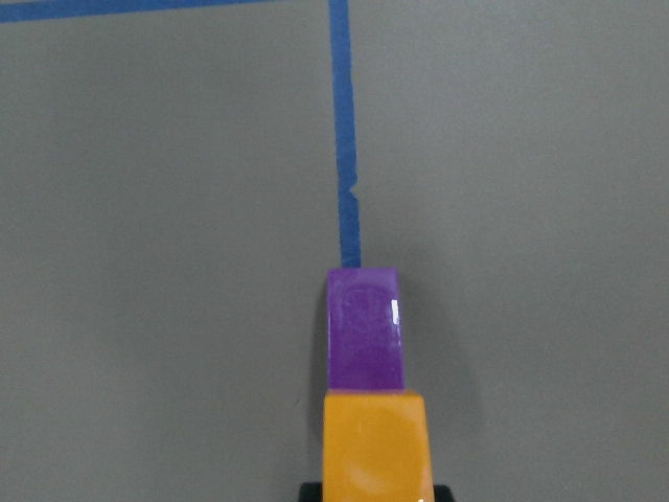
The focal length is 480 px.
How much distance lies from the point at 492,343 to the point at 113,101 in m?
0.22

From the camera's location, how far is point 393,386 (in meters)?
0.19

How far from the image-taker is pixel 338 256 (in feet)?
0.77

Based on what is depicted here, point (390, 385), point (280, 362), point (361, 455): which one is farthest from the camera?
point (280, 362)

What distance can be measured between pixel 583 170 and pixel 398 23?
116 millimetres

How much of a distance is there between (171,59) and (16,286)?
137 mm

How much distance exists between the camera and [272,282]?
23.4 centimetres

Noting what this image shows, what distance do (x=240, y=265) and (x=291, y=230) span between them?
30mm

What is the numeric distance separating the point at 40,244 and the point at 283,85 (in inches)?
5.68

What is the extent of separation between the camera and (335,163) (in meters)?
0.24

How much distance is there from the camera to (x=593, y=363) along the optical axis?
226 mm

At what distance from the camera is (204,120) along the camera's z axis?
0.790ft

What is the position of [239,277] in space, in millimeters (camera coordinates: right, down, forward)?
(-47, 14, 235)

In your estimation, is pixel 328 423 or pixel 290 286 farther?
pixel 290 286

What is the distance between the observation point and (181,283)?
235 mm

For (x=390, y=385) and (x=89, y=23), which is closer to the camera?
(x=390, y=385)

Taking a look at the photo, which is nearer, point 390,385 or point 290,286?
point 390,385

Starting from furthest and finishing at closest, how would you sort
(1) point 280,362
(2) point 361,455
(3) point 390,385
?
(1) point 280,362 > (3) point 390,385 > (2) point 361,455

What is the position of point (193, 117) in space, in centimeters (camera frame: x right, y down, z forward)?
(-7.1, -6.6, 24.1)

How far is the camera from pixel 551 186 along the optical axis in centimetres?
23.2

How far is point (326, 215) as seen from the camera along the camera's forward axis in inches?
9.26

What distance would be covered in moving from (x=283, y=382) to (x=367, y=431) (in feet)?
0.31

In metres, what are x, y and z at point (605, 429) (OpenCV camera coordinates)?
(0.125, 0.083, 0.224)
